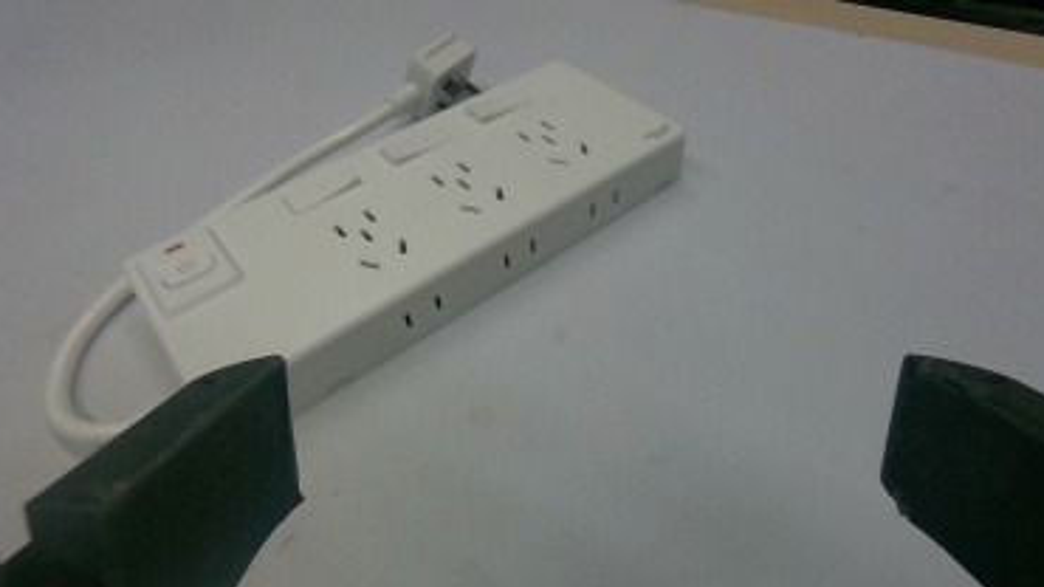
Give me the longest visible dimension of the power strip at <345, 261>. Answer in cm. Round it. approx. 21 cm
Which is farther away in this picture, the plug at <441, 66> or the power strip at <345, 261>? the plug
